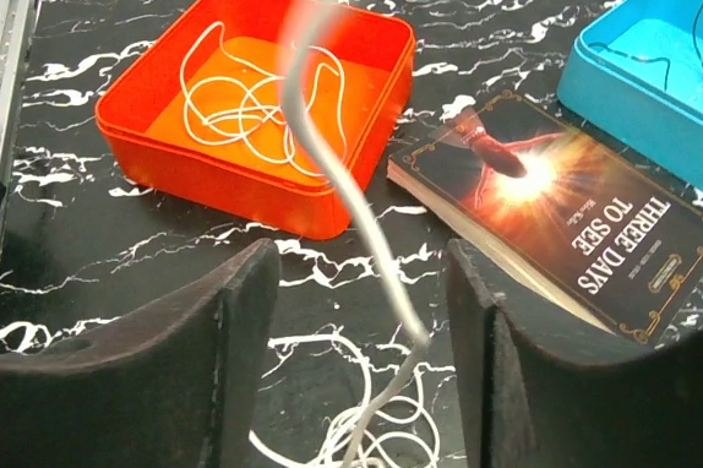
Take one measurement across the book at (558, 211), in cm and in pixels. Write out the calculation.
Real size ≈ 20.5 cm
Edges: (438, 131), (686, 296)
Size in pixels = √((686 - 438)² + (296 - 131)²) = 298 px
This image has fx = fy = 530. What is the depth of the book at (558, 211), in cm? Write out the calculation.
Distance from the camera = focal length × real size / size in pixels = 530 × 20.5 / 298 = 36.5 cm
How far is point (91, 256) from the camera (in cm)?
35.5
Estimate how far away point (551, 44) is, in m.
0.512
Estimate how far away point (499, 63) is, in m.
0.492
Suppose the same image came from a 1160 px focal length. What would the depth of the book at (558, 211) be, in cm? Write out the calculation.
Distance from the camera = focal length × real size / size in pixels = 1160 × 20.5 / 298 = 79.8 cm
